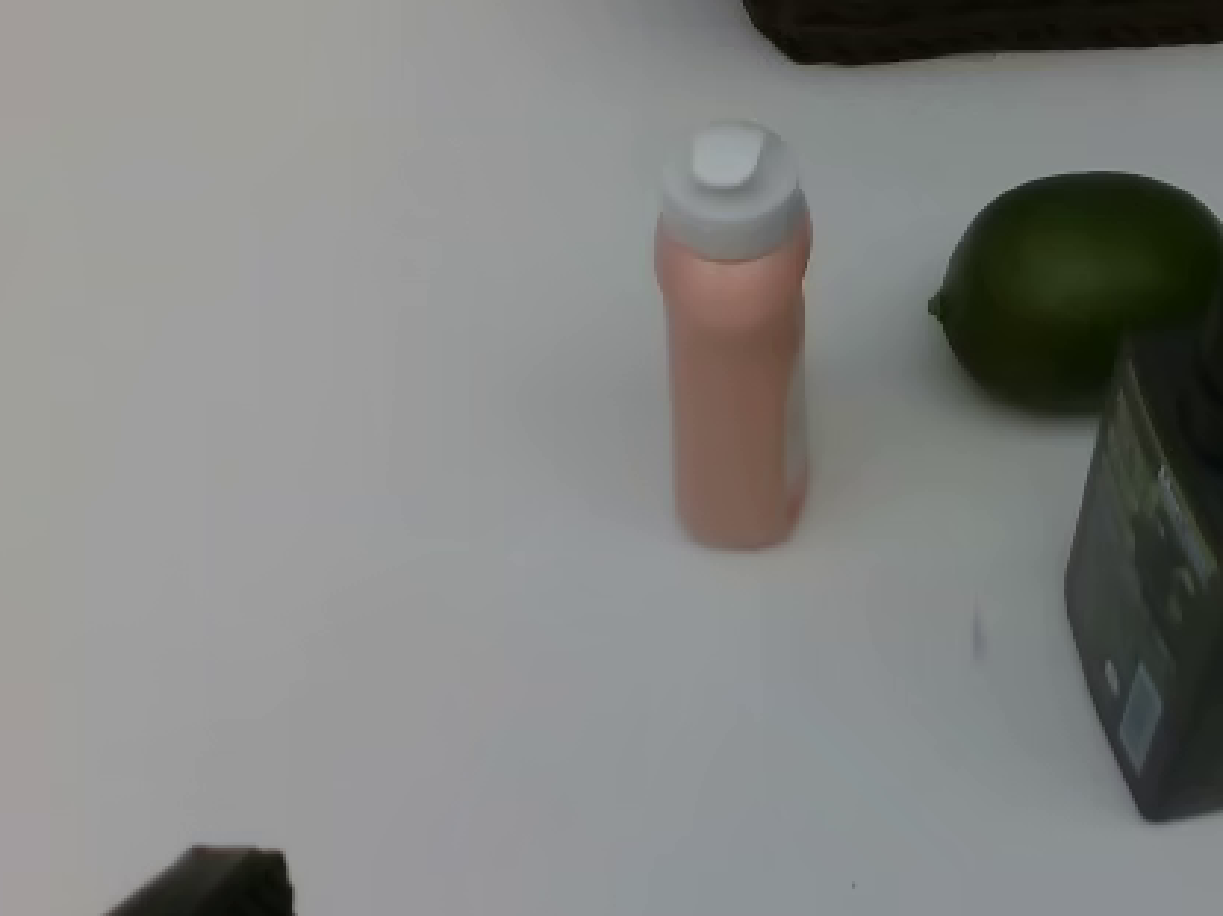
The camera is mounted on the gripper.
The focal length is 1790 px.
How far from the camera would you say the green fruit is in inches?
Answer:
17.0 in
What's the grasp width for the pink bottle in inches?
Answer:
1.1 in
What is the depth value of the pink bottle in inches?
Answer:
13.8 in
